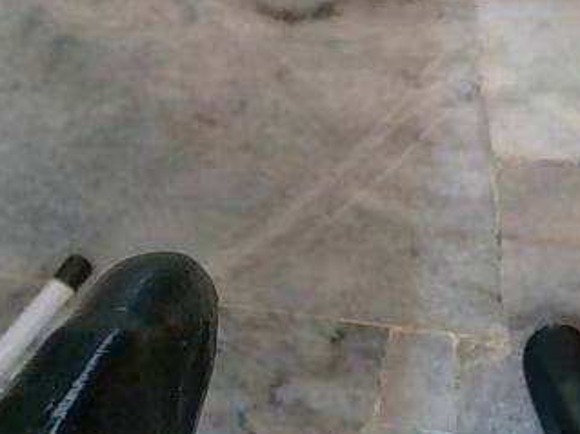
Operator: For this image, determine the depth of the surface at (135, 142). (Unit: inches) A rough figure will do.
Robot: 30 inches
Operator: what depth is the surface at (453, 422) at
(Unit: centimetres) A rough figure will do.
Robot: 63 centimetres
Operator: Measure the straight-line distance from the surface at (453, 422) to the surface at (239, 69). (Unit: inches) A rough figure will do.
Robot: 16 inches
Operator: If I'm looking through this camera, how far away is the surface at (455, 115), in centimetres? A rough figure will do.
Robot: 67 centimetres
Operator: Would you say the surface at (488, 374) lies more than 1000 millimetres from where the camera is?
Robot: no
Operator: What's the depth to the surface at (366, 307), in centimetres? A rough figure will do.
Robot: 67 centimetres
